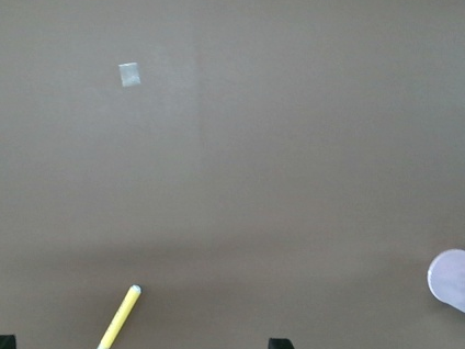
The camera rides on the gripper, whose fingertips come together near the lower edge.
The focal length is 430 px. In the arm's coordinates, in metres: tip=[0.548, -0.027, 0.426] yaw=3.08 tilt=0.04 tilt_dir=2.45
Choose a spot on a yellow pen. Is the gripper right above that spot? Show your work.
Yellow pen: pixel (134, 293)
Spot straight below the gripper: (153, 196)
Error right in the picture ≈ -0.031 m
Error up in the picture ≈ -0.133 m
Picture right, in the arm's axes = (cos(yaw), sin(yaw)) = (cos(3.08), sin(3.08)) = (-0.998, 0.062)
Picture up, in the arm's axes = (-sin(yaw), cos(yaw)) = (-0.062, -0.998)
Move = error right × picture right + error up × picture up = -0.031 × (-0.998, 0.062) + (-0.133) × (-0.062, -0.998) = (0.039, 0.131) m
New position = tip + move = (0.548, -0.027) + (0.039, 0.131) = (0.587, 0.104) m
Distance to move = √(0.039² + 0.131²) = 0.137 m
Lined up (within 0.02 m)? 0.137 ≥ 0.02, so no
